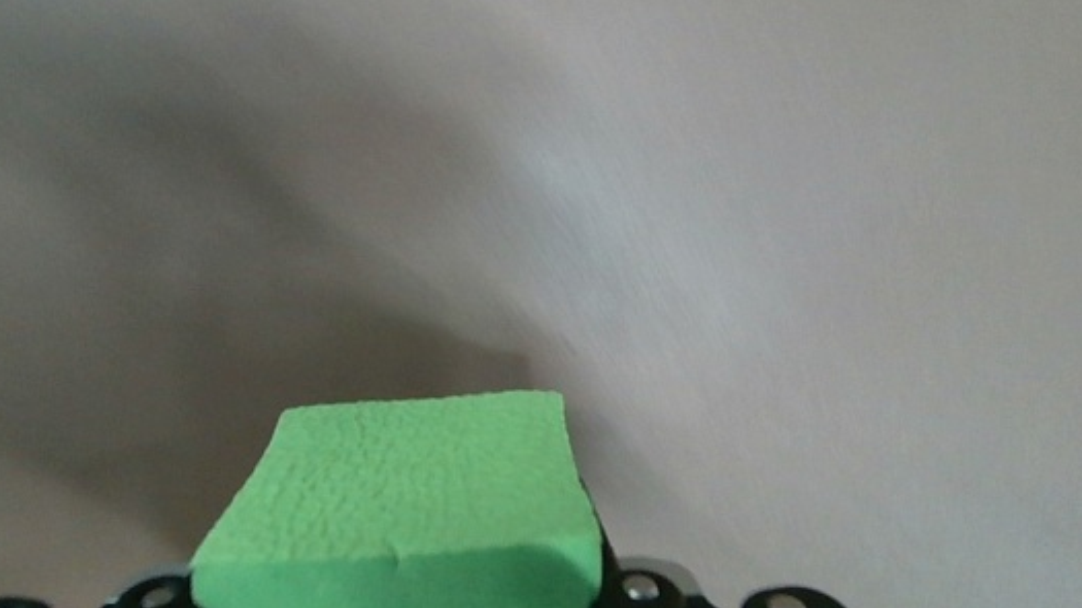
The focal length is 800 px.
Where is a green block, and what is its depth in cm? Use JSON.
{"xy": [400, 561], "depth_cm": 10.9}
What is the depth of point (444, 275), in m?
0.18
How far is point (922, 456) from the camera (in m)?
0.20
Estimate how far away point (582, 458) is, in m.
0.19
